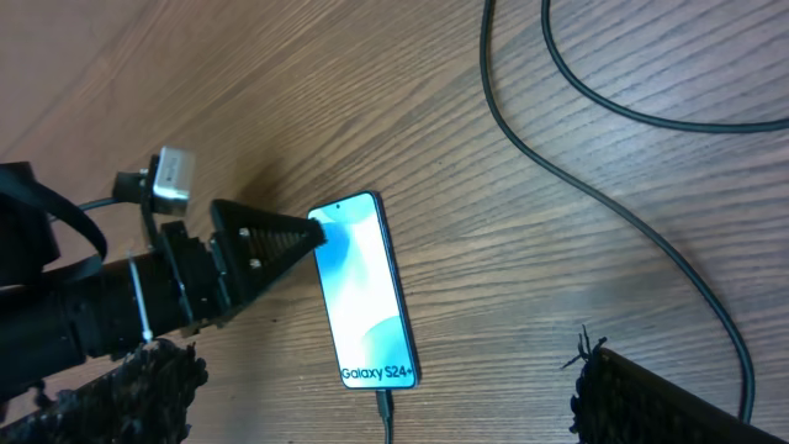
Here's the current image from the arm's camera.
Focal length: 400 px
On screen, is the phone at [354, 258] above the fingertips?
yes

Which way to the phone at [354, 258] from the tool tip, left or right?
left

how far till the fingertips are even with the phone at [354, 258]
8.5in

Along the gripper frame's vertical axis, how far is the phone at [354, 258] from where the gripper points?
down: 3.8in

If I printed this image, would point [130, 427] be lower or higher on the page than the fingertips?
lower

